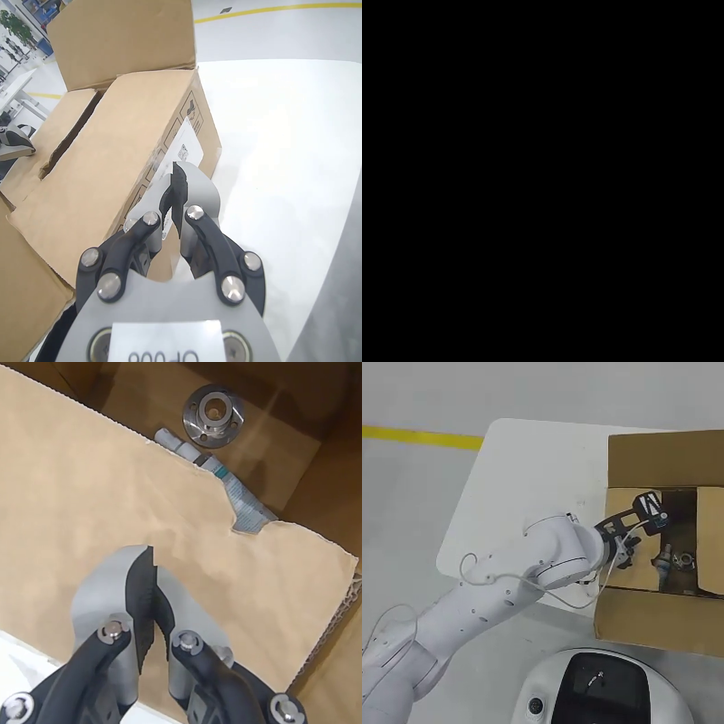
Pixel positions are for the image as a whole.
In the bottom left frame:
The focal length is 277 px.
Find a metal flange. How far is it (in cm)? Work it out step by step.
Pixel: (213, 416)
Opposite edges: (184, 405), (240, 429)
Span in pixels = √((240 - 184)² + (429 - 405)²) = 61 px
Physical span ≈ 5.8 cm
Distance = focal length · physical span / span in pixels = 277 · 5.8 / 61 = 26.3 cm
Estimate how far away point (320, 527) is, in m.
0.188
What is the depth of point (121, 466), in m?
0.129
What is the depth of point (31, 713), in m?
0.071
